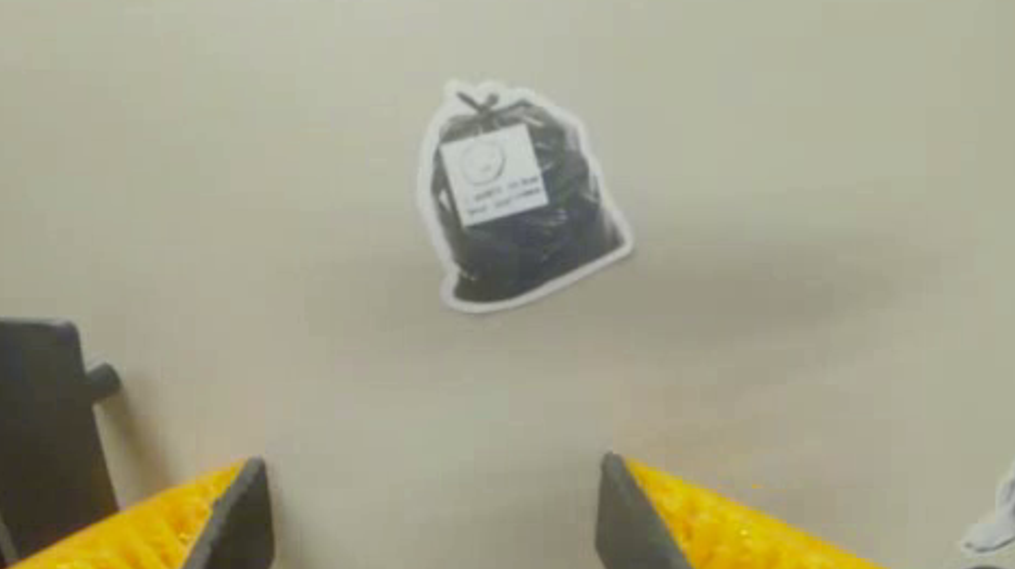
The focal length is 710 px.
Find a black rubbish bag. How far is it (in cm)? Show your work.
Position in the image: (531, 226)
Edge pixels: (434, 206), (594, 174)
Apparent size = sqrt((594 - 434)**2 + (206 - 174)**2) = 163 px
Physical size ~ 3.4 cm
Distance = focal length * physical size / apparent size = 710 * 3.4 / 163 = 14.8 cm
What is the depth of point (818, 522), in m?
0.142
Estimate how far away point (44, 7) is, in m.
0.154
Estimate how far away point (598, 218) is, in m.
0.147
